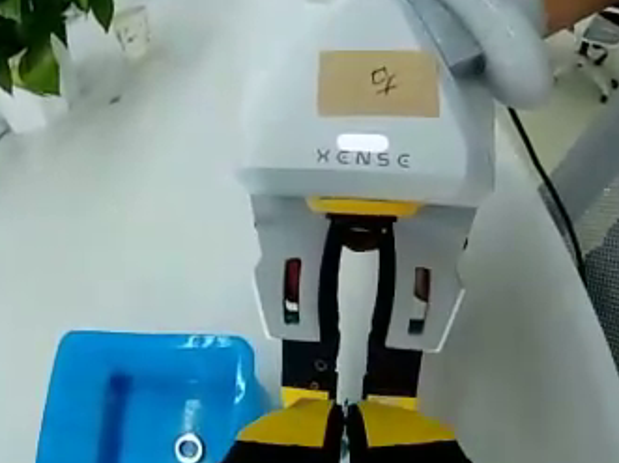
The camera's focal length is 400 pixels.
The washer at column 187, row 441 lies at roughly 19.3 cm from the camera.
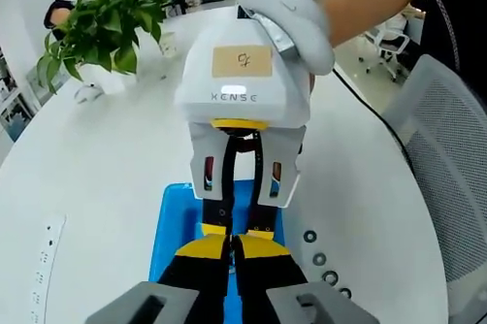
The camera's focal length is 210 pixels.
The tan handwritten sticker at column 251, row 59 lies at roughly 8.0 cm from the camera.
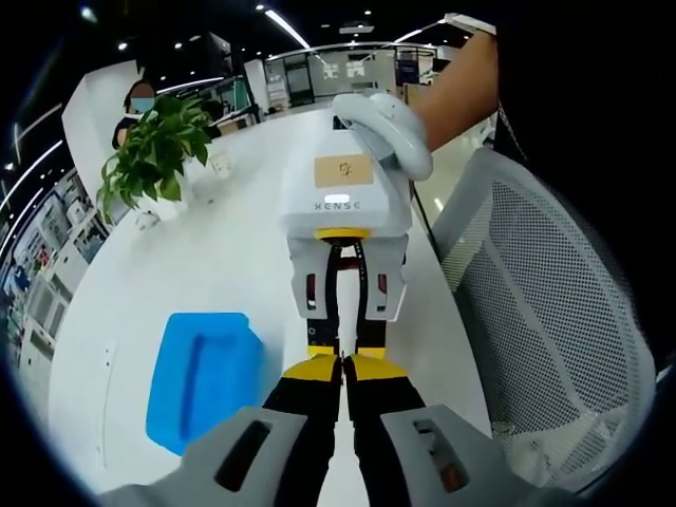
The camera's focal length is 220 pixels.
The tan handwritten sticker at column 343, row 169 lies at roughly 9.0 cm from the camera.
